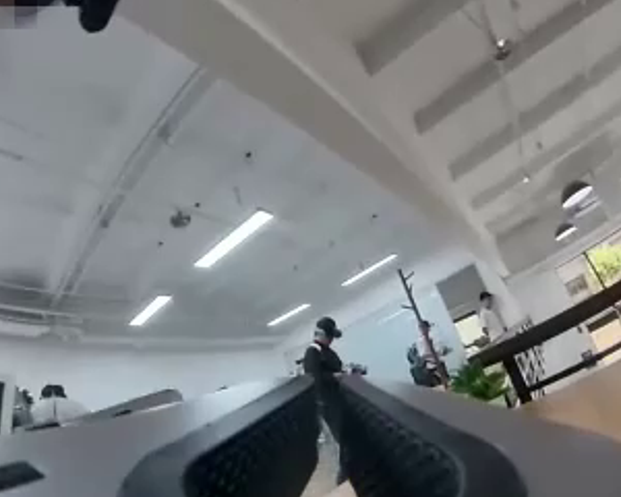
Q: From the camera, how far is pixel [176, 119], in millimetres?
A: roughly 2606mm
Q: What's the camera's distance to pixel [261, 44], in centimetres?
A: roughly 99.5cm
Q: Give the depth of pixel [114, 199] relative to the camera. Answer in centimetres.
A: roughly 323.8cm
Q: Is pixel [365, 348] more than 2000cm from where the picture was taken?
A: nope
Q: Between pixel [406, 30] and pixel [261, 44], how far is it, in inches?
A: roughly 91.9in
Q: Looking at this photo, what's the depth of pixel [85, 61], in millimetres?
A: roughly 1912mm
